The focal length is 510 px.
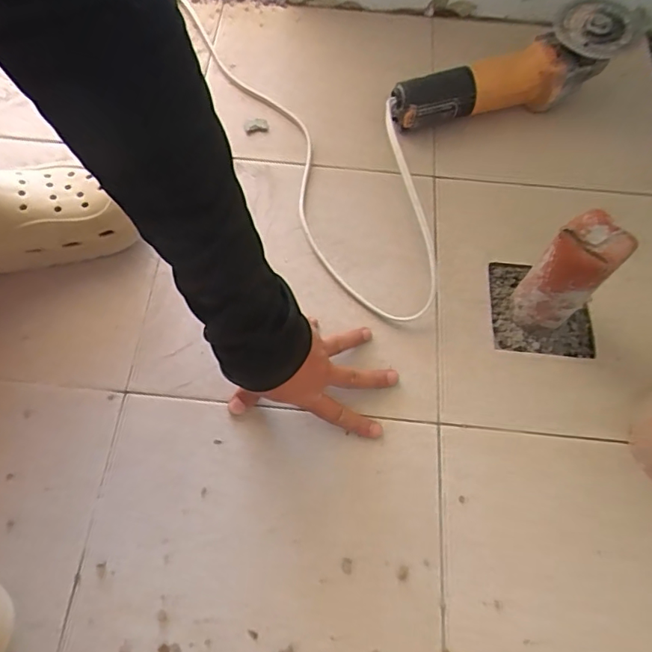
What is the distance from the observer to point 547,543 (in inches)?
17.54

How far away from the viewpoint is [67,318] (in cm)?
50.5

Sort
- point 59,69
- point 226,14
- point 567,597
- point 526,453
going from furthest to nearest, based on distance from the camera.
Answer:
point 226,14 → point 526,453 → point 567,597 → point 59,69

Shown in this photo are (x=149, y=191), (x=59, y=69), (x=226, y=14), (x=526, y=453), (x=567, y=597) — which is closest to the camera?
(x=59, y=69)

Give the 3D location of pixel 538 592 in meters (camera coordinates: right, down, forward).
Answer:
(0.173, 0.218, 0.427)

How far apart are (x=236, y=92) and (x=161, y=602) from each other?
1.861 feet

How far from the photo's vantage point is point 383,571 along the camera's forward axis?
0.428m

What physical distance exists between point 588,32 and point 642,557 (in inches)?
20.92

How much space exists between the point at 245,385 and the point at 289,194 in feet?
0.898

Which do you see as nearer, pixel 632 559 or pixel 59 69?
pixel 59 69

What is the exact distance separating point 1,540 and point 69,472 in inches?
2.82

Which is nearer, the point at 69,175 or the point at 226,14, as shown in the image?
the point at 69,175

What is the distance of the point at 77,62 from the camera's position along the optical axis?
25.3cm

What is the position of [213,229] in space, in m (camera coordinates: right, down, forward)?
(-0.071, -0.061, 0.318)

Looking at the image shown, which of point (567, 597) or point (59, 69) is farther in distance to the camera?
point (567, 597)

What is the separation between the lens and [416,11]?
0.694 m

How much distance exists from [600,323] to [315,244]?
30.6 cm

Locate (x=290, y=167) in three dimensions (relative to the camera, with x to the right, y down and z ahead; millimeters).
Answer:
(-43, -190, 607)

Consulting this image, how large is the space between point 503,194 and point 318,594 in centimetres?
46.2

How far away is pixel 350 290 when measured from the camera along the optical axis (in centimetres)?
53.4

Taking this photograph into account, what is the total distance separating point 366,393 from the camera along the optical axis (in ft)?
1.621

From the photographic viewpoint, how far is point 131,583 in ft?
1.345

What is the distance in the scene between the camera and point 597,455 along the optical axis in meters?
0.482
